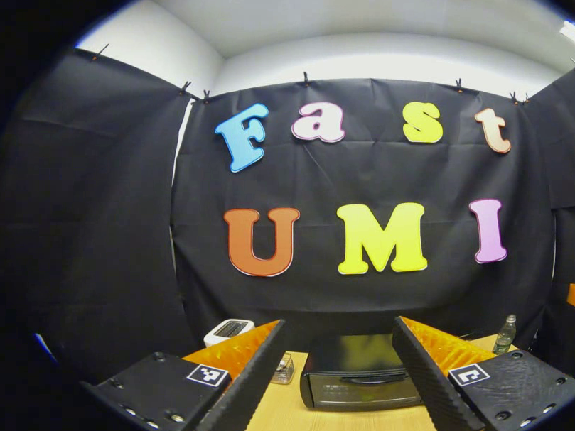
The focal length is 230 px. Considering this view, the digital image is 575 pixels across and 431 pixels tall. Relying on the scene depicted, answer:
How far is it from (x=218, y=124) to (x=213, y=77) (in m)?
0.54

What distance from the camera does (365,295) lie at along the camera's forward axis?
27.33 inches

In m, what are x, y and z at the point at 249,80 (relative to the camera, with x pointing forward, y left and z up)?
(1.026, 0.259, 0.825)

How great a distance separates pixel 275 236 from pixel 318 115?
22.62 inches

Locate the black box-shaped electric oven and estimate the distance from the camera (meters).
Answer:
(357, 372), 0.320 meters

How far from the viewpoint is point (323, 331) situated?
0.70 m

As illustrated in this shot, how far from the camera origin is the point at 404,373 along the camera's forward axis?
0.28m

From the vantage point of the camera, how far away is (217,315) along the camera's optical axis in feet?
2.74

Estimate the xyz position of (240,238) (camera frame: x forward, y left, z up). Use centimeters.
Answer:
(83.7, 17.9, -9.4)

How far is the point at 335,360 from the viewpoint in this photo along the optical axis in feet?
1.25

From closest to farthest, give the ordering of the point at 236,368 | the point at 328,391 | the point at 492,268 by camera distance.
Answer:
the point at 236,368 → the point at 328,391 → the point at 492,268

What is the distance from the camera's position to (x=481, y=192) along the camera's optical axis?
0.65 meters

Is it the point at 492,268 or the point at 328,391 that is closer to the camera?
the point at 328,391

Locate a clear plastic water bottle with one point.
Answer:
(505, 334)

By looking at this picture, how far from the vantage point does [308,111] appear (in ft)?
2.79

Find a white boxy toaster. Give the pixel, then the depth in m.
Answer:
[229, 330], 0.599 m

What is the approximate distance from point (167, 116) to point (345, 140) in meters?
0.81

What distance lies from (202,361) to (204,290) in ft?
2.83

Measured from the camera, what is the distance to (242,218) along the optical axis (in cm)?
84.5

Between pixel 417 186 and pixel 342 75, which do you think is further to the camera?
pixel 342 75
